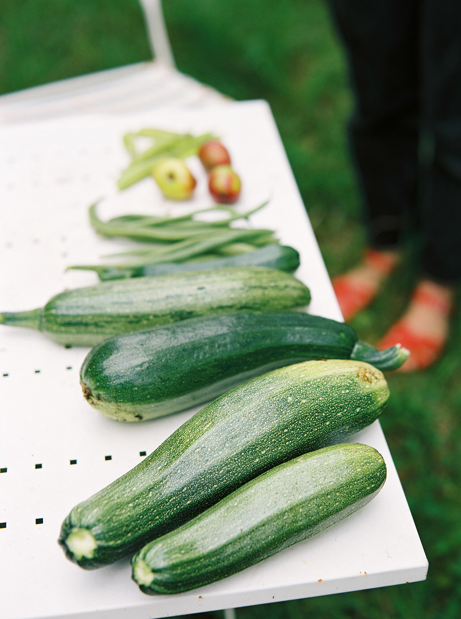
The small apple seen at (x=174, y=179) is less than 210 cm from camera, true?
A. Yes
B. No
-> A
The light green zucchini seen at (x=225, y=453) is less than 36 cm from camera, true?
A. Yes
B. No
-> B
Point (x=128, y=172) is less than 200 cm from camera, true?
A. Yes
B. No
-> A
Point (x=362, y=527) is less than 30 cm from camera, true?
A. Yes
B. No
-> B
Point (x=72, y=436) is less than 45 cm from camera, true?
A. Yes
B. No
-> B
